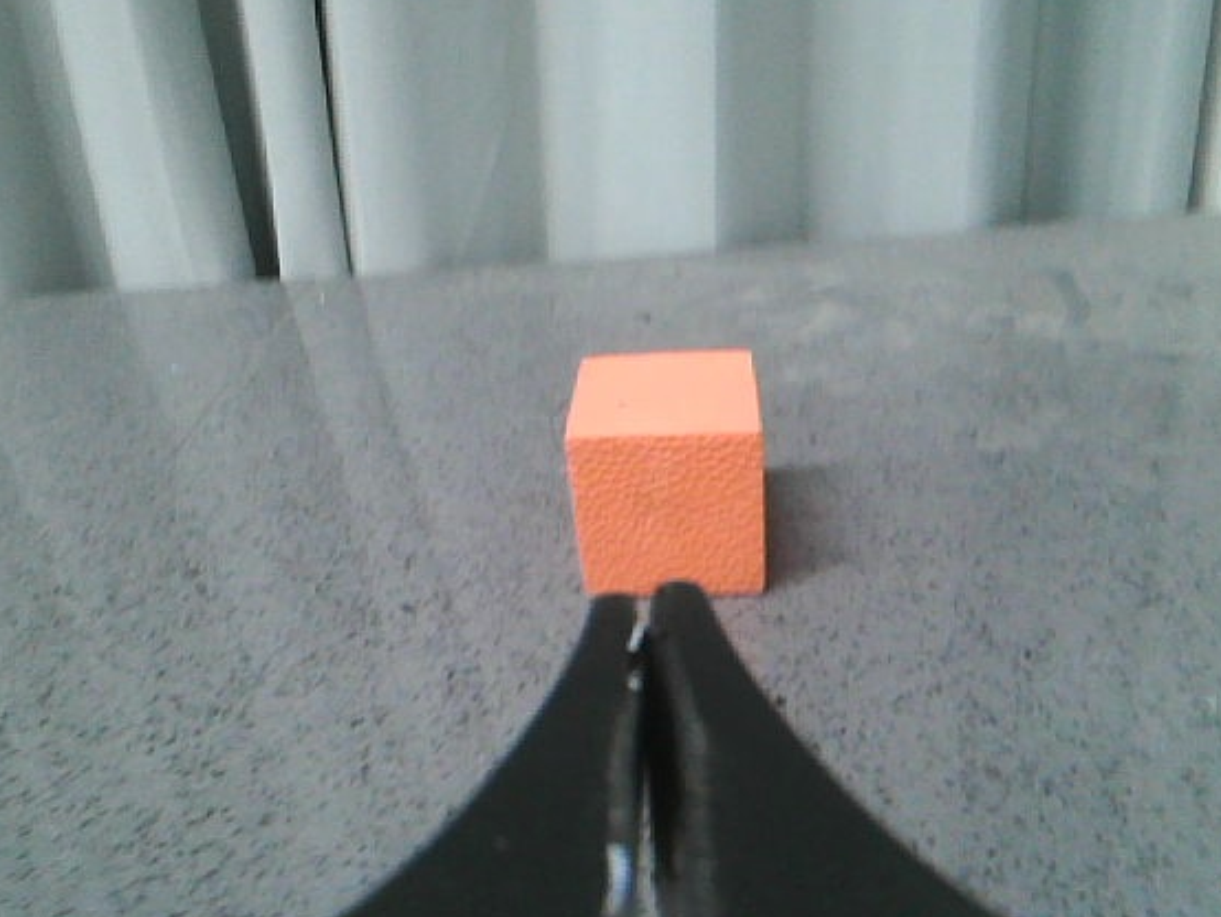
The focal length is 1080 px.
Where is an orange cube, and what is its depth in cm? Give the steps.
Position in the image: (662, 422)
Edge pixels: (569, 472), (763, 472)
Size in pixels = 763 - 569 = 194 px
Actual size ~ 5.9 cm
Depth = focal length * actual size / size in pixels = 1080 * 5.9 / 194 = 32.8 cm
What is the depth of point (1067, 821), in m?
0.258
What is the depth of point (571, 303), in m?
0.605
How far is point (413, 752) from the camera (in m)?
0.293
